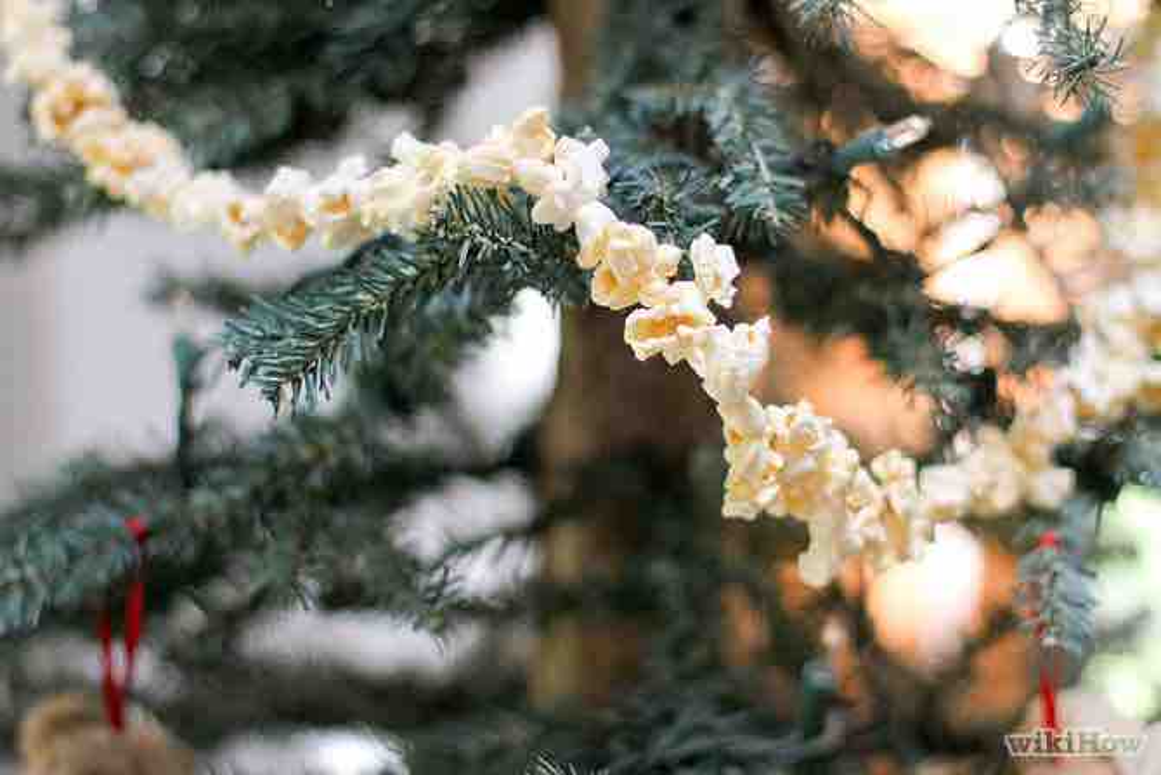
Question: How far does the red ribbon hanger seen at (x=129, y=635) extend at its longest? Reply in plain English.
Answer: About 7.2 cm.

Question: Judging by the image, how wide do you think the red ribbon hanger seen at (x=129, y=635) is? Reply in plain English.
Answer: 1.5 cm, roughly.

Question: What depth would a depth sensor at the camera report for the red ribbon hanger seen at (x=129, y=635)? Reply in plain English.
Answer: I'd estimate 61.6 cm.

